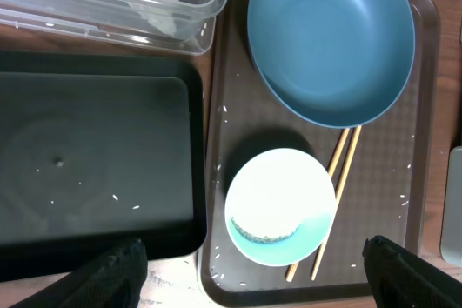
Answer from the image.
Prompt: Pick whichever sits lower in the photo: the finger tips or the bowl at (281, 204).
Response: The finger tips.

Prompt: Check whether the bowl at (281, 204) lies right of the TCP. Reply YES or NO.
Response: YES.

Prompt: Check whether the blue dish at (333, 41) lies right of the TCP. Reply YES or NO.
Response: YES.

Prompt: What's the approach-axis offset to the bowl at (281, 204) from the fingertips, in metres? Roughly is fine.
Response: 0.19 metres.

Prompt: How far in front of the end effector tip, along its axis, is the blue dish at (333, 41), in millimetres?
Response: 298 millimetres.

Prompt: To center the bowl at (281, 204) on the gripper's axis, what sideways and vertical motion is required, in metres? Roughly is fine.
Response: Right by 0.03 metres, then down by 0.12 metres.

